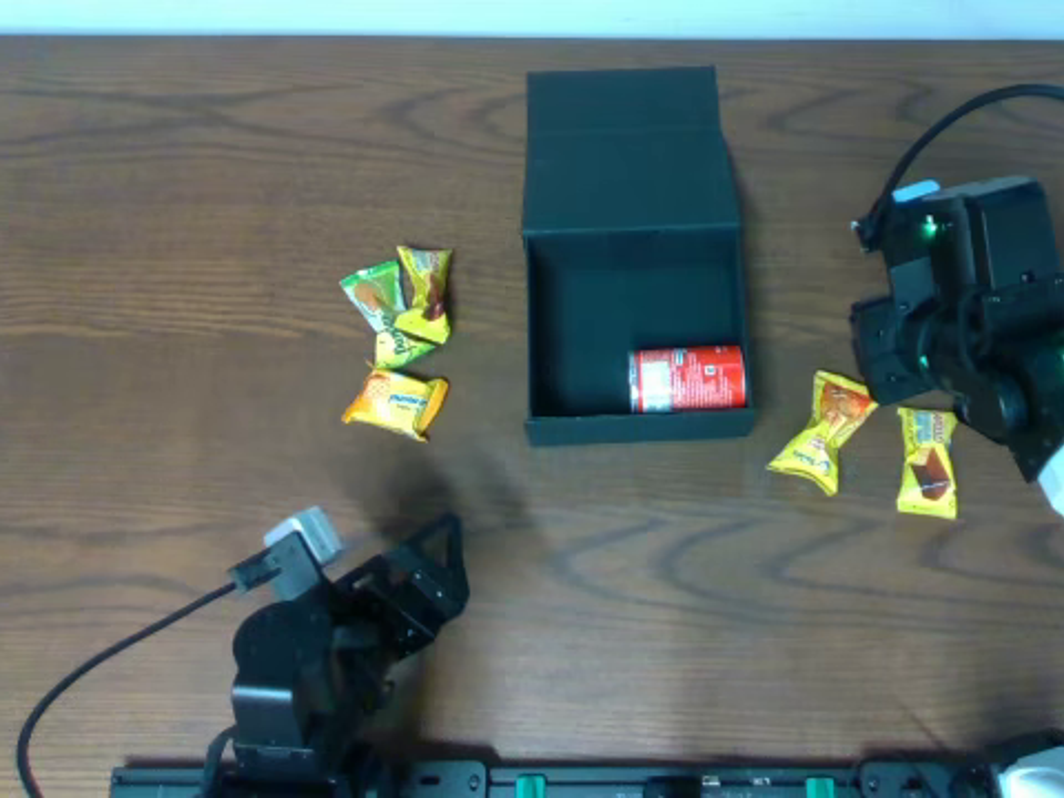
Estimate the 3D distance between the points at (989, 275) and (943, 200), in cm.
4.9
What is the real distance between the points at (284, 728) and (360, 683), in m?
0.09
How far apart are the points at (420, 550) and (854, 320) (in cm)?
33.7
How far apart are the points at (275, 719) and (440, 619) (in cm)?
15.9
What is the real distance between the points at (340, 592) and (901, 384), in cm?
41.7
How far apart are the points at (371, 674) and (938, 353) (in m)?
0.42
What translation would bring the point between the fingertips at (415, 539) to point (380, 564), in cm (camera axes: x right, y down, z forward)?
-3.3, 2.3, 2.0
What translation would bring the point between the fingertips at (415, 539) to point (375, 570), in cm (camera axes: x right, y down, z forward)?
-3.5, 2.7, 1.4
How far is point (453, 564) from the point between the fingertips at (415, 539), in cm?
6.7
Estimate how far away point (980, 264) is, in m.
0.53
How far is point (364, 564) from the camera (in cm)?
80.9
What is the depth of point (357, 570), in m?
0.80
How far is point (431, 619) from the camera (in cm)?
71.3
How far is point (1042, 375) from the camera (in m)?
0.48
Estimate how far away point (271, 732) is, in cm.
59.1
